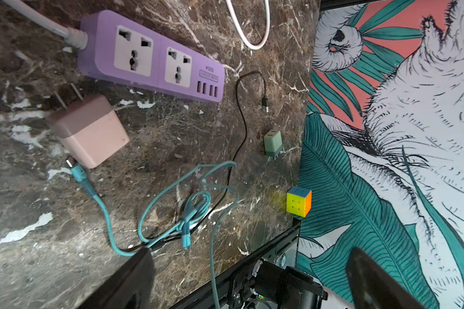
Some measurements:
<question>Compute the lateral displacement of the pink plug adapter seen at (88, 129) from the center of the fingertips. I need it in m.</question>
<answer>left 0.127</answer>
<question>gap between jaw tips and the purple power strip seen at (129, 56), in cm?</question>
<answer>18.3</answer>
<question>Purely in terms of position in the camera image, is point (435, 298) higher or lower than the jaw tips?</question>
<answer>lower</answer>
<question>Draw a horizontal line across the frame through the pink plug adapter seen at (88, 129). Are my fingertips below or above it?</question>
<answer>below</answer>
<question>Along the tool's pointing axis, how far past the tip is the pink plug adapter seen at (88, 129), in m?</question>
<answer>0.095</answer>
